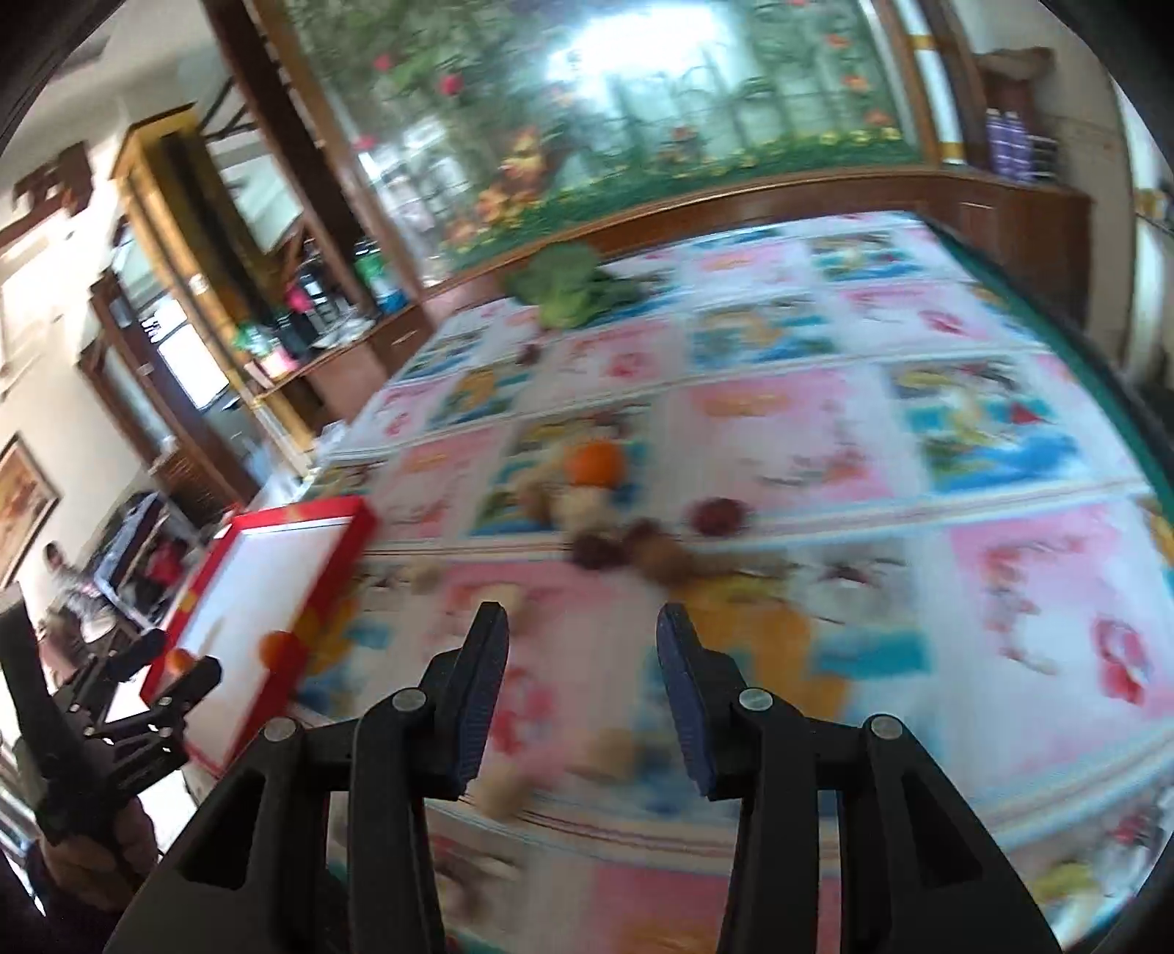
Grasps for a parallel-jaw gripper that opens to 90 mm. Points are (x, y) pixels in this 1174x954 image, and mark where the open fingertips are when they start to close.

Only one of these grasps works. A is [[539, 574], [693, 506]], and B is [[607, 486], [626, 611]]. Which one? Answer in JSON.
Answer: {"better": "A", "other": "finger_hits_object"}

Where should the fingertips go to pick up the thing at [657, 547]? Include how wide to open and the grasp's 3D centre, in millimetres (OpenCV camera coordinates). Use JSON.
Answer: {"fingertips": [[556, 549], [645, 482]], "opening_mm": 63, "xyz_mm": [11, 10, 251]}

